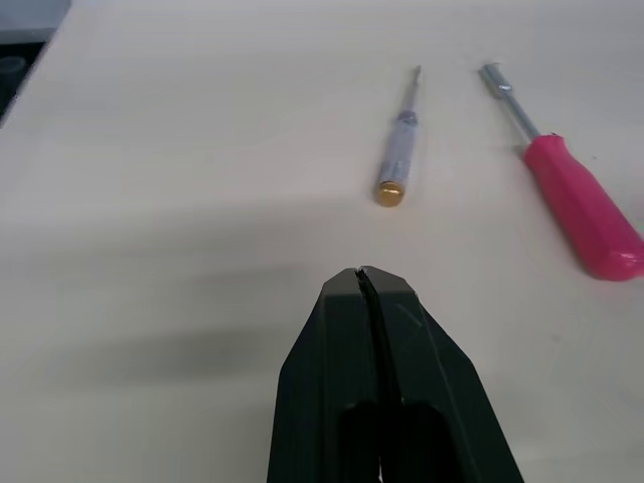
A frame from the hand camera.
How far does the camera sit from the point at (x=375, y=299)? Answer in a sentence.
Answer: It's 7.4 centimetres away.
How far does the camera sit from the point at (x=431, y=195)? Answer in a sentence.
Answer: It's 19.1 centimetres away.
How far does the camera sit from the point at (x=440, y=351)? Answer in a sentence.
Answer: It's 6.6 centimetres away.
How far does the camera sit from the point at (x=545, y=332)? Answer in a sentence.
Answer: It's 15.1 centimetres away.
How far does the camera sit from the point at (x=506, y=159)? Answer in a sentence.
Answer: It's 20.9 centimetres away.
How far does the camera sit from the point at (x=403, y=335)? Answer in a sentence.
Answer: It's 6.6 centimetres away.
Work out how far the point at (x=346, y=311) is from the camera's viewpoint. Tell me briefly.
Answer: 7.2 centimetres or so.
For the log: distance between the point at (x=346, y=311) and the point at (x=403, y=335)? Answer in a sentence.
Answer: That's roughly 1.1 centimetres.
